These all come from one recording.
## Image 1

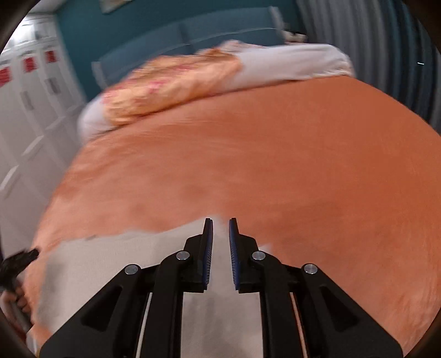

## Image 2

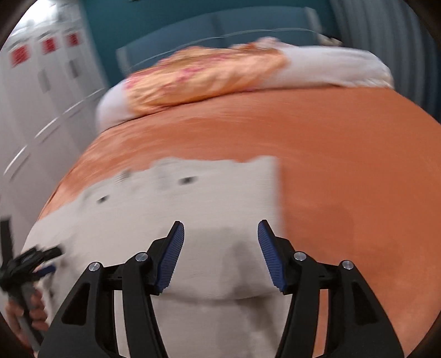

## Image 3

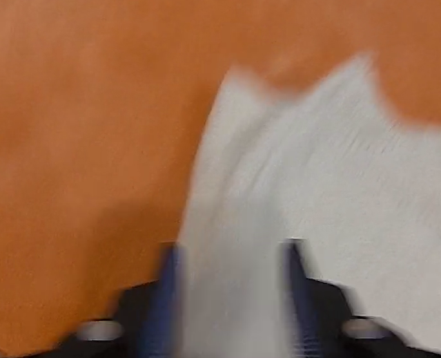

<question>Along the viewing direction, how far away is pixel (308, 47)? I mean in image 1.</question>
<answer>59.3 centimetres</answer>
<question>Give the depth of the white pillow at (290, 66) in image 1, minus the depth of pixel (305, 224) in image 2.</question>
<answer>42.2 centimetres</answer>
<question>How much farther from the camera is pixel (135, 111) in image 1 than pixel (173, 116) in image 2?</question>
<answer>12.9 centimetres</answer>
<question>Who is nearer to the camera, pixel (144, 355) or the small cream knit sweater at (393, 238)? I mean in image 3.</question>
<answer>pixel (144, 355)</answer>
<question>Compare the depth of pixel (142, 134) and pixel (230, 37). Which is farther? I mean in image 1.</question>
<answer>pixel (230, 37)</answer>
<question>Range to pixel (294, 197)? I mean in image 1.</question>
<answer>23.7 centimetres</answer>
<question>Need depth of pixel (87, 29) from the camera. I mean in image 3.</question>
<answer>24.6 centimetres</answer>
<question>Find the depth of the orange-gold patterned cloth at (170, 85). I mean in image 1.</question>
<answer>66.0 centimetres</answer>
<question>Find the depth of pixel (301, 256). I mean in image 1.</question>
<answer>17.4 centimetres</answer>
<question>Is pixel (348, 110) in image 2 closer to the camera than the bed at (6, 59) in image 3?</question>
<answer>no</answer>
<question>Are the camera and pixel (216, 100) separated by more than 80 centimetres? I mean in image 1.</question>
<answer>no</answer>
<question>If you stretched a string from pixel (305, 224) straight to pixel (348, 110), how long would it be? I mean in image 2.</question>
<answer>41.4 centimetres</answer>
